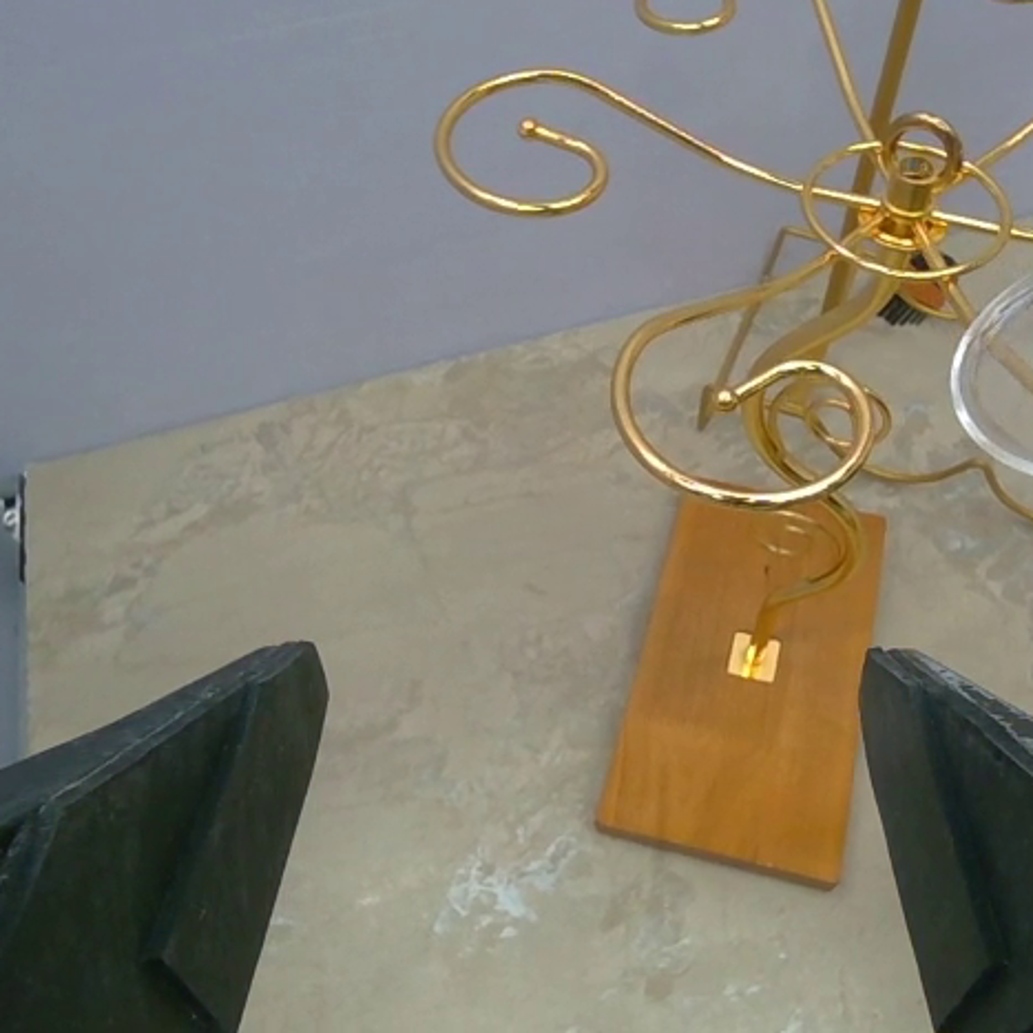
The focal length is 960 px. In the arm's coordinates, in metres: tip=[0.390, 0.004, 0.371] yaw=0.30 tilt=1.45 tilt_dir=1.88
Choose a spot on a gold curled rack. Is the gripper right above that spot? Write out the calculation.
Gold curled rack: pixel (894, 228)
Spot straight below the gripper: (622, 1003)
Offset right in the image: about 0.078 m
Offset up in the image: about 0.152 m
Image right, in the arm's axes = (cos(yaw), sin(yaw)) = (cos(0.30), sin(0.30)) = (0.955, 0.296)
Image up, in the arm's axes = (-sin(yaw), cos(yaw)) = (-0.296, 0.955)
Move = offset right * image right + offset up * image up = 0.078 * (0.955, 0.296) + 0.152 * (-0.296, 0.955) = (0.029, 0.168) m
Goal = tip + move = (0.390, 0.004) + (0.029, 0.168) = (0.419, 0.172) m
Length of the move = sqrt(0.029^2 + 0.168^2) = 0.170 m
Lined up (within 0.02 m)? 0.170 >= 0.02, so no
